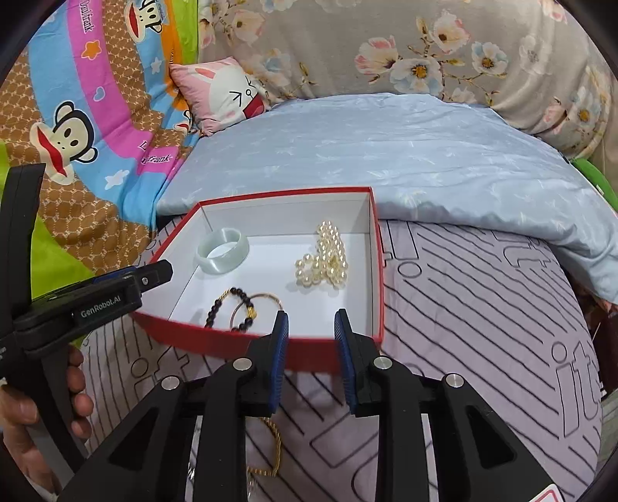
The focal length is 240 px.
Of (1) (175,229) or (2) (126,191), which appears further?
(2) (126,191)

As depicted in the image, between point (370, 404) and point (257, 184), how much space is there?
14.05 inches

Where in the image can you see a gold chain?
[270,448]

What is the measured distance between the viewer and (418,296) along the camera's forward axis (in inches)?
8.49

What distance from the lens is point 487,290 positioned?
7.95 inches

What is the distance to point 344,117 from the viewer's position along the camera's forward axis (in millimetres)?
635

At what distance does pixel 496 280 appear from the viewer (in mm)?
207

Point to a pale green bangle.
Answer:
(223, 250)

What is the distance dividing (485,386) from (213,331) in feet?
0.712

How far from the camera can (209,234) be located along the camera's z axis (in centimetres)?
30.9

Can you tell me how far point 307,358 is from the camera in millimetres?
154

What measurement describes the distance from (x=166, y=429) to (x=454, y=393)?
0.088 meters

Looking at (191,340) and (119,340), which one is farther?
(119,340)

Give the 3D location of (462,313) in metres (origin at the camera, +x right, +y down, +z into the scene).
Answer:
(0.146, 0.051, 0.192)

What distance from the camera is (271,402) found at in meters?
0.066

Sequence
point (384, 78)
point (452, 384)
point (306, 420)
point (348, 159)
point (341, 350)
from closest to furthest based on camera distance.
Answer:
point (452, 384) → point (341, 350) → point (306, 420) → point (348, 159) → point (384, 78)

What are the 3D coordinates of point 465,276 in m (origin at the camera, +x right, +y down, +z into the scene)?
(0.169, 0.018, 0.221)

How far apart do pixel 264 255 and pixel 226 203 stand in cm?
8.7

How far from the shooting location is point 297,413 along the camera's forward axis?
157mm

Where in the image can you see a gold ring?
(241, 309)
